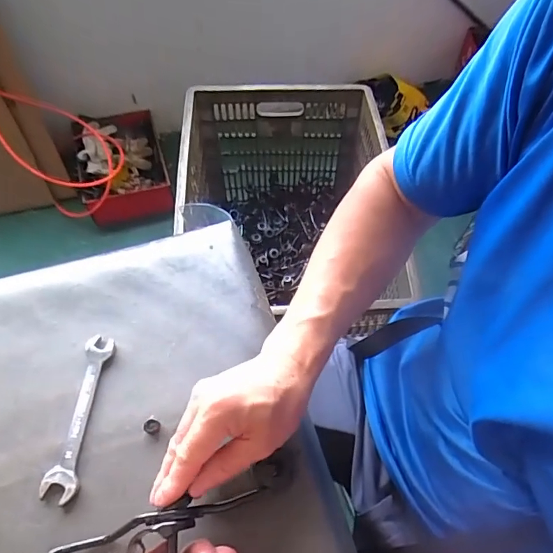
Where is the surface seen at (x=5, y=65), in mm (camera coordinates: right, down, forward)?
(-746, -576, 1311)

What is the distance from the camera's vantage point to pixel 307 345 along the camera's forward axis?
34.0 cm

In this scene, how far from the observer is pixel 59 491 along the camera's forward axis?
35.2 centimetres

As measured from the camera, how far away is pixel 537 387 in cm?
24.4

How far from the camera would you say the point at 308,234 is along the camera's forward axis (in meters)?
1.292

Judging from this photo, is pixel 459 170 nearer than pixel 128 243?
Yes

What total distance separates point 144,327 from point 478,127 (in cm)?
34.0

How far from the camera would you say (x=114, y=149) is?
143.9 centimetres

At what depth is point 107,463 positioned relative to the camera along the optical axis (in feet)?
1.199

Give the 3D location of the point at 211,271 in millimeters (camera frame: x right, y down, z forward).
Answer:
(-67, -3, 464)

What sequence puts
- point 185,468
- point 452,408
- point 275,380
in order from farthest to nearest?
point 452,408 → point 275,380 → point 185,468

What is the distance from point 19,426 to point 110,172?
1179 millimetres

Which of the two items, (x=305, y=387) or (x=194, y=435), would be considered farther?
(x=305, y=387)

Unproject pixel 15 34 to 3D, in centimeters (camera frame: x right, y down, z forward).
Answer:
(-66.1, -61.0, 121.6)

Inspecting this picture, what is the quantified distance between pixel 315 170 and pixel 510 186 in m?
1.185

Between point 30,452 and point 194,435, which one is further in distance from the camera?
point 30,452

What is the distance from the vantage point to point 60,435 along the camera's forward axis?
0.380m

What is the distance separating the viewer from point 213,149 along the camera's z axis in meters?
1.348

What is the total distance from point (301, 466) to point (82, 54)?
1312 millimetres

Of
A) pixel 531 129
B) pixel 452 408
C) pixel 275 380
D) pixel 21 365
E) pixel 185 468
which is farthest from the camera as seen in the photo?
pixel 21 365

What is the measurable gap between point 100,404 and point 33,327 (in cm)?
11.0

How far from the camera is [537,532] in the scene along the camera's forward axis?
0.310 metres

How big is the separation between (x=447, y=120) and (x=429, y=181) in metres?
0.047
